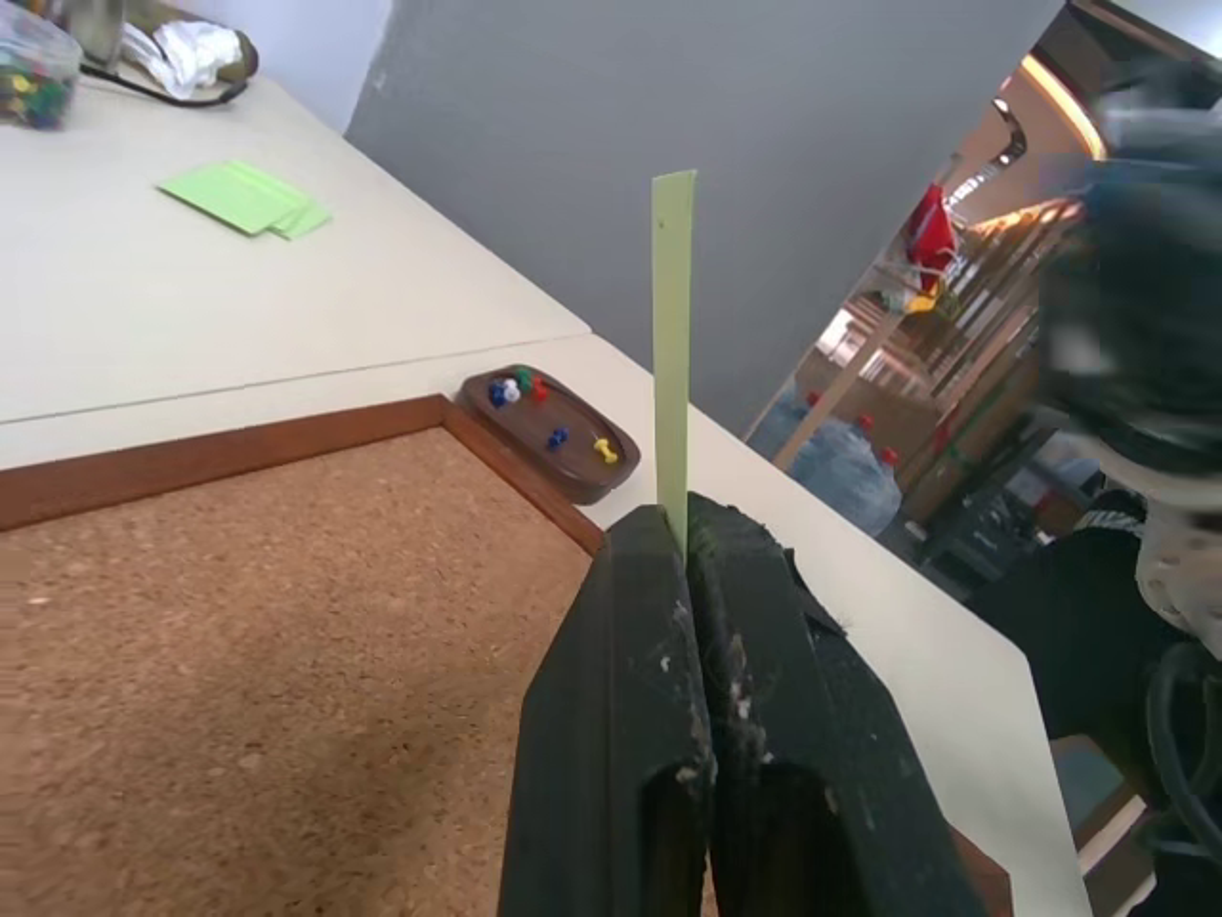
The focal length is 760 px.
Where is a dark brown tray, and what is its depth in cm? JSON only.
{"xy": [526, 449], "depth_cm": 36.0}
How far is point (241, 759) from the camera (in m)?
0.16
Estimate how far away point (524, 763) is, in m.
0.06
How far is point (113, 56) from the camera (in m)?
0.49
